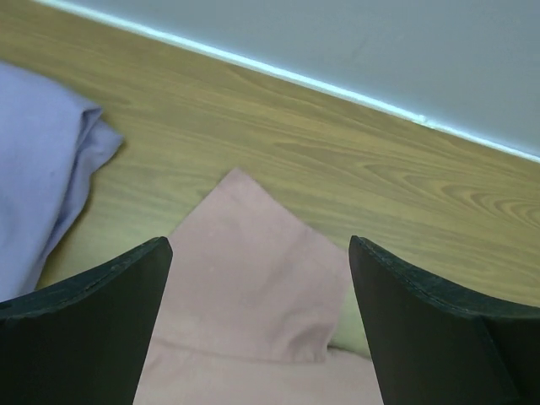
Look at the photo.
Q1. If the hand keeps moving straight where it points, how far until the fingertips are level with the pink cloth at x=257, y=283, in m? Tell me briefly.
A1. About 0.063m along the axis.

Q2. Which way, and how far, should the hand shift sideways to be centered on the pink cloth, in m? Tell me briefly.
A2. Maybe 0.008m to the left.

